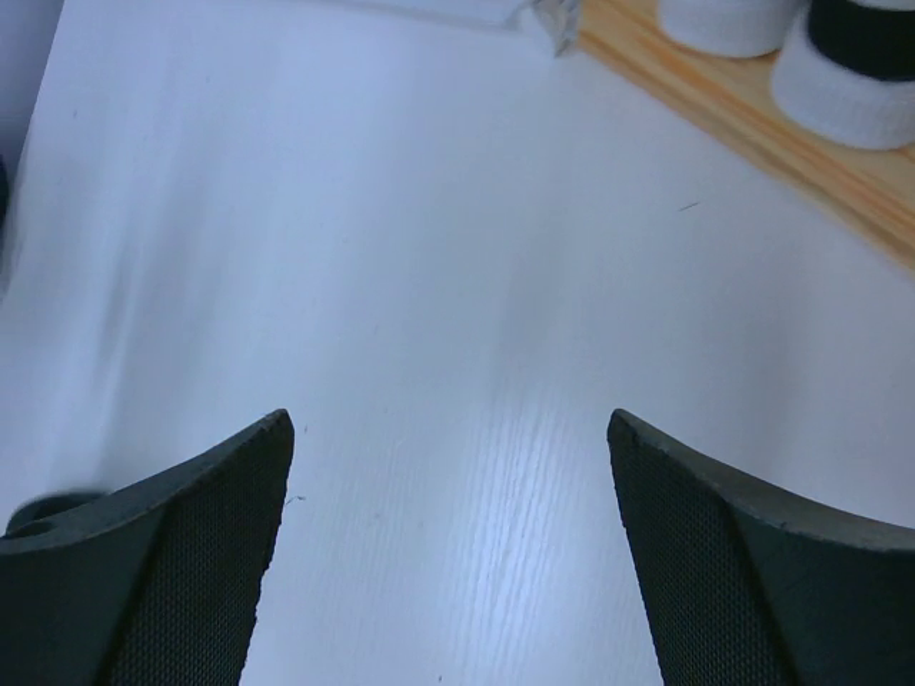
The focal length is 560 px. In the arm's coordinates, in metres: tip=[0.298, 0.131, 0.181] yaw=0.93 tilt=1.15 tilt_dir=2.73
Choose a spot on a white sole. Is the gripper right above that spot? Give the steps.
White sole: pixel (855, 110)
Where the gripper would land: (598, 448)
Gap right in the picture ≈ 0.127 m
Gap up in the picture ≈ 0.133 m
Picture right, in the arm's axes = (cos(yaw), sin(yaw)) = (cos(0.93), sin(0.93)) = (0.598, 0.802)
Picture up, in the arm's axes = (-sin(yaw), cos(yaw)) = (-0.802, 0.598)
Move = gap right · picture right + gap up · picture up = 0.127 · (0.598, 0.802) + 0.133 · (-0.802, 0.598) = (-0.031, 0.181) m
New position = tip + move = (0.298, 0.131) + (-0.031, 0.181) = (0.267, 0.312) m
Distance to move = √((-0.031)² + 0.181²) = 0.184 m
Lined up (within 0.02 m)? 0.184 ≥ 0.02, so no
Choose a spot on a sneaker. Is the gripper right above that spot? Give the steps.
Sneaker: pixel (844, 75)
Where the gripper would land: (598, 448)
Gap right in the picture ≈ 0.122 m
Gap up in the picture ≈ 0.144 m
Picture right, in the arm's axes = (cos(yaw), sin(yaw)) = (cos(0.93), sin(0.93)) = (0.598, 0.802)
Picture up, in the arm's axes = (-sin(yaw), cos(yaw)) = (-0.802, 0.598)
Move = gap right · picture right + gap up · picture up = 0.122 · (0.598, 0.802) + 0.144 · (-0.802, 0.598) = (-0.043, 0.184) m
New position = tip + move = (0.298, 0.131) + (-0.043, 0.184) = (0.255, 0.315) m
Distance to move = √((-0.043)² + 0.184²) = 0.189 m
Lined up (within 0.02 m)? 0.189 ≥ 0.02, so no
